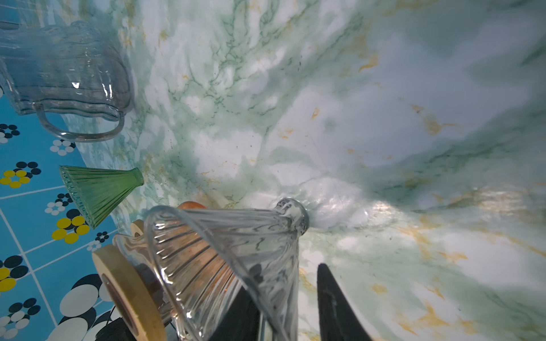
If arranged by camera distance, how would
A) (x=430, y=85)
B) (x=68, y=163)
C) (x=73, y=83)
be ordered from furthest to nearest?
(x=68, y=163), (x=73, y=83), (x=430, y=85)

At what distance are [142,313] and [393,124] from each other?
0.21 metres

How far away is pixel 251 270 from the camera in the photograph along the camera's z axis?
0.07 meters

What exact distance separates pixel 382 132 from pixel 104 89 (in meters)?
0.30

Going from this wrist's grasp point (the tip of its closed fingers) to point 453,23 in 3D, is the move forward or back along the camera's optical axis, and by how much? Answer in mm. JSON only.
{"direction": "back", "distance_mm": 17}

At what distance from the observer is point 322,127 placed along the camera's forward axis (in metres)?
0.12

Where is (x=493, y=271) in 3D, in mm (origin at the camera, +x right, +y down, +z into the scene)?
(103, 50, 96)

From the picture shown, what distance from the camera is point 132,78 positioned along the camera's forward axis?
9.45 inches

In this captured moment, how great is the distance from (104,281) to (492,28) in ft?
0.98

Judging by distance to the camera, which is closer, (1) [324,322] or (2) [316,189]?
(1) [324,322]

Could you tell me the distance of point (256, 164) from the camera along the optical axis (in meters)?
0.17

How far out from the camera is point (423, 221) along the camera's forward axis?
0.11m

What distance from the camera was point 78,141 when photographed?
208mm

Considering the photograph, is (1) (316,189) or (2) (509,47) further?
(1) (316,189)

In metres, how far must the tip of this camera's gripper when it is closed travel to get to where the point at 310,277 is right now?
0.09

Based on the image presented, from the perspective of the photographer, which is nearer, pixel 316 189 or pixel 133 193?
pixel 316 189

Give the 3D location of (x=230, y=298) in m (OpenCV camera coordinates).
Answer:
(-0.041, 0.087, 0.133)

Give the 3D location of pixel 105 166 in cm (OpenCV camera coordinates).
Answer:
(-43.0, 0.1, 44.4)

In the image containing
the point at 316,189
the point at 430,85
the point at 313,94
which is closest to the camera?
the point at 430,85

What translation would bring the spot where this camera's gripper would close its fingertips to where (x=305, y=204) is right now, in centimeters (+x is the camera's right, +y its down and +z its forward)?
(1.4, -2.2, 5.4)

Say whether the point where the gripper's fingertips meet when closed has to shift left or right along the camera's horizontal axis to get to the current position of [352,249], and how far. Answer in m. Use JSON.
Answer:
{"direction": "right", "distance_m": 0.047}

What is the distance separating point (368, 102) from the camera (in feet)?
0.34

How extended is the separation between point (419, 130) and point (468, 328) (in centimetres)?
11.4

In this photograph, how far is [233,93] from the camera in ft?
0.51

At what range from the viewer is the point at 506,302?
0.317 ft

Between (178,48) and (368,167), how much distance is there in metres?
0.19
